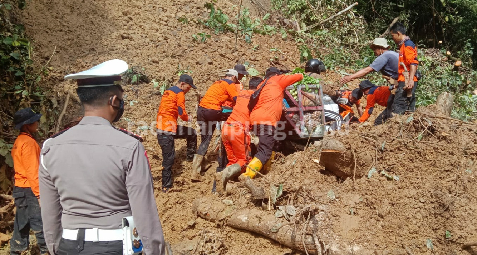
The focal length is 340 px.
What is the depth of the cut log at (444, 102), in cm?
513.7
